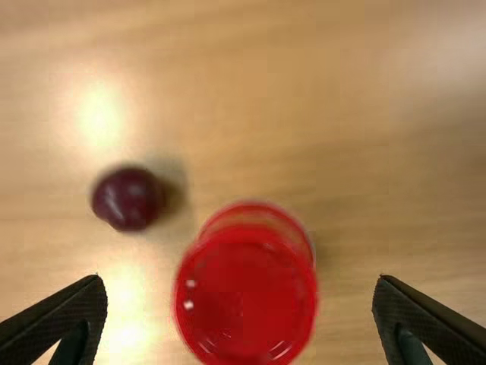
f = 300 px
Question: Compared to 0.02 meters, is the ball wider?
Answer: Yes

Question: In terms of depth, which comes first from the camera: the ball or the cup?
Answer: cup

